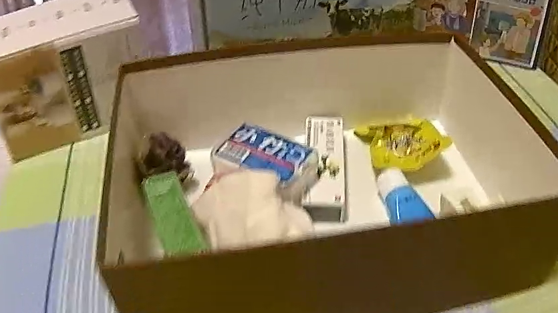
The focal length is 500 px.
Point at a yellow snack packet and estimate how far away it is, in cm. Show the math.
Pixel: (408, 144)
Opposite edges: (370, 151), (450, 138)
Span in pixels = sqrt((450 - 370)^2 + (151 - 138)^2) = 81 px
Physical span: about 8.2 cm
Depth = focal length * physical span / span in pixels = 500 * 8.2 / 81 = 50.6 cm
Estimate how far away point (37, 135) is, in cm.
52.1
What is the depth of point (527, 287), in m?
0.388
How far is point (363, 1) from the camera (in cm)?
56.9
